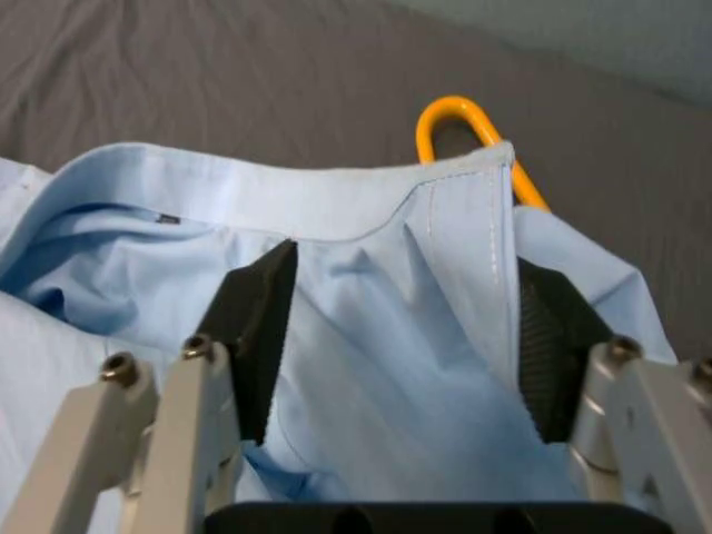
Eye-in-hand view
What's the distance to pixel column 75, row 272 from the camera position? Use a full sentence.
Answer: Relative to the camera, pixel column 75, row 272 sits at a depth of 22.4 cm.
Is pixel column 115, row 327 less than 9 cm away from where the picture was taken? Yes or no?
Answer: No.
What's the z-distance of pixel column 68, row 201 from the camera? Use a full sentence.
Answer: Pixel column 68, row 201 sits 23.4 cm from the camera.
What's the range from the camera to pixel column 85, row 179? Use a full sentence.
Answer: The range from the camera to pixel column 85, row 179 is 23.3 cm.
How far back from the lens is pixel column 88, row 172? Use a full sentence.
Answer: Seen from the camera, pixel column 88, row 172 lies at a depth of 23.3 cm.
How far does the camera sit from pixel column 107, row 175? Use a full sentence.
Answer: Pixel column 107, row 175 is at a depth of 23.5 cm.
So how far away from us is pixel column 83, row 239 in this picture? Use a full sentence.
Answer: Seen from the camera, pixel column 83, row 239 lies at a depth of 23.4 cm.
